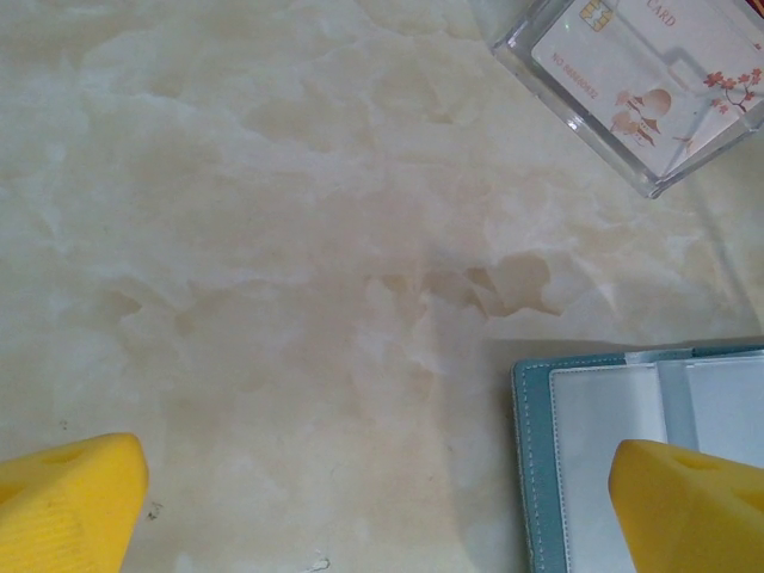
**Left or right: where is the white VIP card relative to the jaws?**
right

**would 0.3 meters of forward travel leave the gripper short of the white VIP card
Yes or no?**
No.

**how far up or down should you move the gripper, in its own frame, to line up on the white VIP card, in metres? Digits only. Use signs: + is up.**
+0.069

